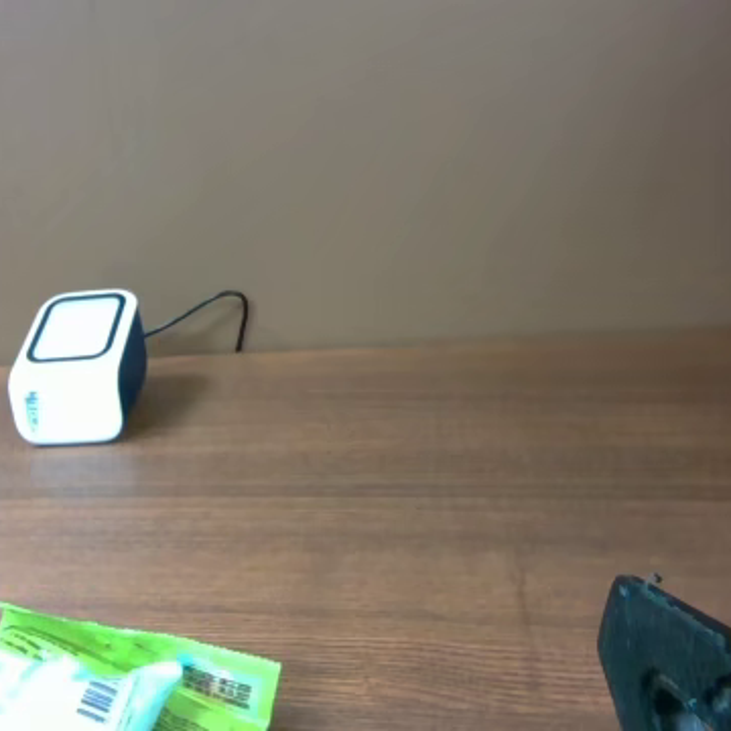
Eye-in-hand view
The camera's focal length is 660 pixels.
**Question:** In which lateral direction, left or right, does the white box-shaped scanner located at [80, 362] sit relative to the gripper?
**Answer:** Left

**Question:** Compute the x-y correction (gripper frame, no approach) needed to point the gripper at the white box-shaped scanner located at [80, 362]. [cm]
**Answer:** 15.9 centimetres left / 13.7 centimetres down

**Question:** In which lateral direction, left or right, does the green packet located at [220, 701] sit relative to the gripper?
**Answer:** Left

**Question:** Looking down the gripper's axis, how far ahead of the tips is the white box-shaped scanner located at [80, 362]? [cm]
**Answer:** 38.6 centimetres

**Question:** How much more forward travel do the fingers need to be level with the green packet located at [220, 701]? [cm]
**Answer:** 11.2 centimetres

